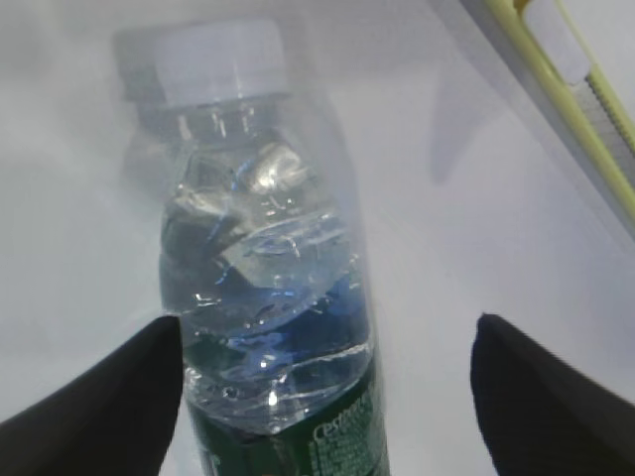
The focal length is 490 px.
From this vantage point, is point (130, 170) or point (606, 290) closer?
point (130, 170)

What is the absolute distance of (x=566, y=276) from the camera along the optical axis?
0.592 feet

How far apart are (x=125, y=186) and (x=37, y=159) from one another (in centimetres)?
2.9

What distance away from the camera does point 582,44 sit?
0.150 m

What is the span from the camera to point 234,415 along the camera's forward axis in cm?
12.8

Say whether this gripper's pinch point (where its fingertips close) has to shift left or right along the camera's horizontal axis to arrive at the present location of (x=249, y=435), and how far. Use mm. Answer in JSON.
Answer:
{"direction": "left", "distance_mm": 20}

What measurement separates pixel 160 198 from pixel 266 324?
0.066 metres

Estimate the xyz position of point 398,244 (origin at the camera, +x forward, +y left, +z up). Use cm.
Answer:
(17.4, -2.9, -0.8)

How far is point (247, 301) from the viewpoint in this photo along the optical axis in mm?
127

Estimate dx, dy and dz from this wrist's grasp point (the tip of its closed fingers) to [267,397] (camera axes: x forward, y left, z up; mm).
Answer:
(6, 15, -13)

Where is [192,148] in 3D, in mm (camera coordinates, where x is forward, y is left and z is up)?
(161, 41, 24)

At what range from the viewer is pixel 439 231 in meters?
0.173

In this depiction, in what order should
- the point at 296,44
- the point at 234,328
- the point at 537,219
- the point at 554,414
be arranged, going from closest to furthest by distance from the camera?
1. the point at 554,414
2. the point at 234,328
3. the point at 296,44
4. the point at 537,219

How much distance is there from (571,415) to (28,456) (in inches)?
3.10

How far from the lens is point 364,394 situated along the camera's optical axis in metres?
0.138

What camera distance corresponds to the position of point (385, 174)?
0.545 feet

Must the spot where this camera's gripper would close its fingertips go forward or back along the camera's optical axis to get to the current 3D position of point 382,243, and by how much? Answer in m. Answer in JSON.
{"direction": "forward", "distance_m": 0.054}

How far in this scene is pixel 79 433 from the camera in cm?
7.3

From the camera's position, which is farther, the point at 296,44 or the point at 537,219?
the point at 537,219

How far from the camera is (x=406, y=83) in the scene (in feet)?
0.514

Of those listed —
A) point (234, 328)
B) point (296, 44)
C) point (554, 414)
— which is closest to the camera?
point (554, 414)

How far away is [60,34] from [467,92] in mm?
128

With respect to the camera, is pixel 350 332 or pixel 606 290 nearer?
pixel 350 332

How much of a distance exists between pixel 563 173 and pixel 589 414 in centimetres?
11.0

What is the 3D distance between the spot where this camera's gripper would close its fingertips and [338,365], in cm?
1.4

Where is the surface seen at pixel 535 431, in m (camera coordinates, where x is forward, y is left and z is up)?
(0.089, -0.039, -0.038)
